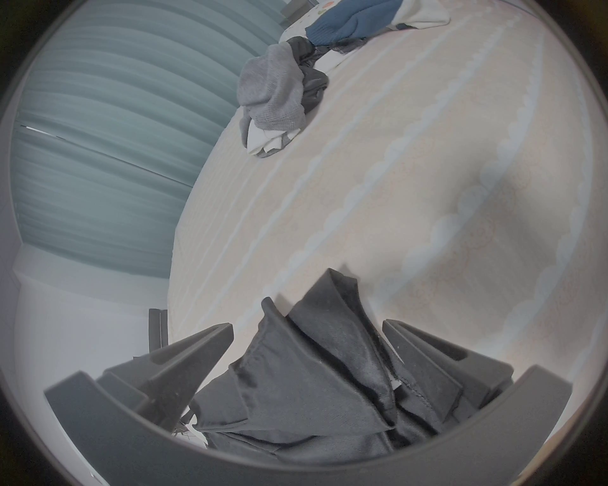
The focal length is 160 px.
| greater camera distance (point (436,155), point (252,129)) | point (252,129) |
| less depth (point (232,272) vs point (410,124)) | point (410,124) |
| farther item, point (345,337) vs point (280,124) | point (280,124) |
